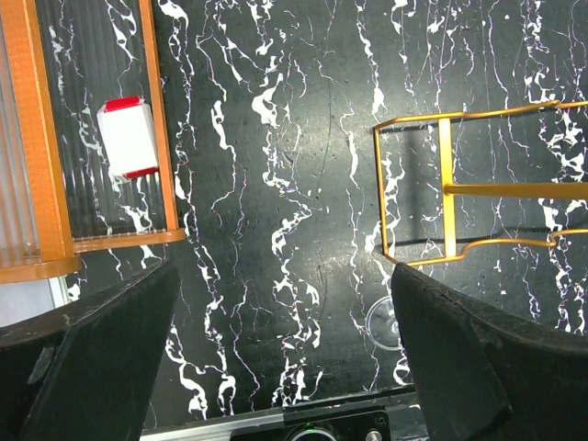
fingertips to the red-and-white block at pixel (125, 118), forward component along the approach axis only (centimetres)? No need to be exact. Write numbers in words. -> Twenty-four centimetres.
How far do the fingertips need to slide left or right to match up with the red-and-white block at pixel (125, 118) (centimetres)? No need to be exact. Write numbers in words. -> Seventeen centimetres to the left.
